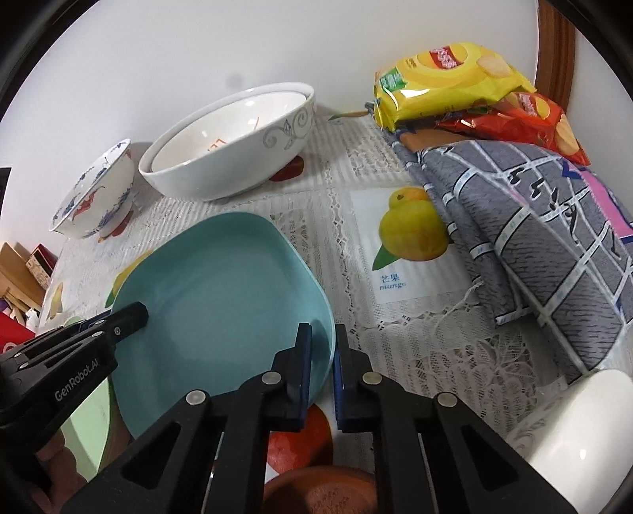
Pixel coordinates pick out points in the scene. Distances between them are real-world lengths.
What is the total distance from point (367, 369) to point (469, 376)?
0.232 feet

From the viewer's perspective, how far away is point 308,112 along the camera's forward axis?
0.176m

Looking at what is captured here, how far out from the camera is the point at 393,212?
0.170 meters

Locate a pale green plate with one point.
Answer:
(85, 414)

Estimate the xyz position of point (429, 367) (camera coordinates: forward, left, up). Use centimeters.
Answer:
(11.5, -5.8, -5.3)

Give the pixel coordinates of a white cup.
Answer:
(573,426)

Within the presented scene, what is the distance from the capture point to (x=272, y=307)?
14.1cm

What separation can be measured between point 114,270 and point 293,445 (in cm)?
25.5

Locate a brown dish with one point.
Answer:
(316, 490)

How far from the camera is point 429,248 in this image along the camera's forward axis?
15.5cm

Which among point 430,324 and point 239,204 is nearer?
point 430,324

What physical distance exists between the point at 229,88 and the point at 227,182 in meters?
0.199

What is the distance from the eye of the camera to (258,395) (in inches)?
2.61

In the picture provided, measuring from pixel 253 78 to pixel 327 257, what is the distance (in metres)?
0.280

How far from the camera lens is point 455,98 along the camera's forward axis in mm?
169

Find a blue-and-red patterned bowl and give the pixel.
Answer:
(94, 197)

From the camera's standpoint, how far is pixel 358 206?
18.2 centimetres

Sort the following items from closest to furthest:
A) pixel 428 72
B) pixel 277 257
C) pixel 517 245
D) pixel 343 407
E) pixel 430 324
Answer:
pixel 343 407
pixel 517 245
pixel 430 324
pixel 277 257
pixel 428 72

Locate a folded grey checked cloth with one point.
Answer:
[533, 218]

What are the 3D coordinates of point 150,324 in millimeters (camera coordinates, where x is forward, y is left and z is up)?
(144, 125, -41)

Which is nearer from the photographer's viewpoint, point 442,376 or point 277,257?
point 442,376

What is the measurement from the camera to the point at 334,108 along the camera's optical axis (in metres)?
0.294

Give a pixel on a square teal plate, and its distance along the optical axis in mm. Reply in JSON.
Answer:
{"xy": [222, 292], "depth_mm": 154}
